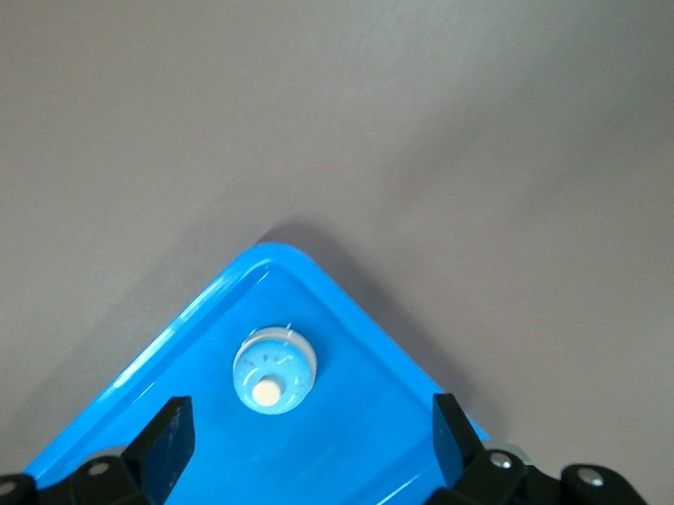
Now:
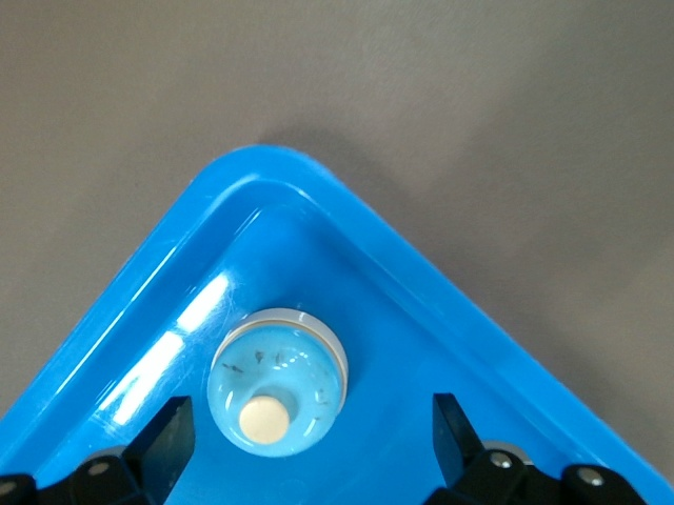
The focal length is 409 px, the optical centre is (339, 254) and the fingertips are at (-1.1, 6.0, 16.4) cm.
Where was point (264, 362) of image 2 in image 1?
[268, 361]
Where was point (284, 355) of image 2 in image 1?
[279, 357]
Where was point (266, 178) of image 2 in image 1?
[274, 261]
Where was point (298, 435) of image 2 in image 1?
[284, 402]
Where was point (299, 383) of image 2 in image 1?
[287, 373]
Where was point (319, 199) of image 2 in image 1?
[303, 274]
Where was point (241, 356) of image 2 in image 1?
[255, 356]
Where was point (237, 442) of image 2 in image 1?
[249, 405]
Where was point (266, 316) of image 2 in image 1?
[269, 332]
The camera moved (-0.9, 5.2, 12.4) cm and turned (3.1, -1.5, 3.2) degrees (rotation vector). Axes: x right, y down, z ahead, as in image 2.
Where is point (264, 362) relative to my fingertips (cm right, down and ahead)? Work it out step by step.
In image 1: (268, 361)
Lens distortion: small, but the parallax is too slight for a reliable depth
Depth ~ 16.3 cm
Right of the camera = (x - centre x) * depth / focal length = (264 - 339) * 16.3 / 409 = -3.0 cm
Down from the camera = (y - centre y) * depth / focal length = (362 - 254) * 16.3 / 409 = 4.3 cm
Offset = (right, down, depth) - fingertips = (-3.0, 4.3, 16.3) - (-1.1, 6.0, 16.4) = (-1.9, -1.7, -0.1) cm
Would the fingertips close on that exact spot? maybe
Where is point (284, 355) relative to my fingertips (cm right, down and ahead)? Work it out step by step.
In image 1: (279, 357)
Lens distortion: small, but the parallax is too slight for a reliable depth
Depth ~ 16.5 cm
Right of the camera = (x - centre x) * depth / focal length = (284 - 339) * 16.5 / 409 = -2.2 cm
Down from the camera = (y - centre y) * depth / focal length = (355 - 254) * 16.5 / 409 = 4.1 cm
Offset = (right, down, depth) - fingertips = (-2.2, 4.1, 16.5) - (-1.1, 6.0, 16.4) = (-1.1, -1.9, 0.1) cm
Would the fingertips close on that exact spot? no
